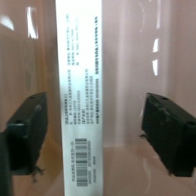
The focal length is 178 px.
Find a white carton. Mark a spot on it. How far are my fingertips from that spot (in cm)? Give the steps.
Where the fingertips would meet: pixel (92, 111), depth: about 11.2 cm
White carton: pixel (79, 82), depth: about 11.4 cm
Ahead = object depth - fingertip depth = 11.4 - 11.2 = 0.2 cm
Right of the fingertips: about -0.8 cm
Down from the fingertips: about -1.9 cm
Distance = sqrt(ahead^2 + right^2 + down^2) = sqrt(0.2^2 + (-0.8)^2 + (-1.9)^2) = 2.1 cm
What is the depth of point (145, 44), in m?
0.197
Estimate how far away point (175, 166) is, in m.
0.077
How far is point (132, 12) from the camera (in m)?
0.191
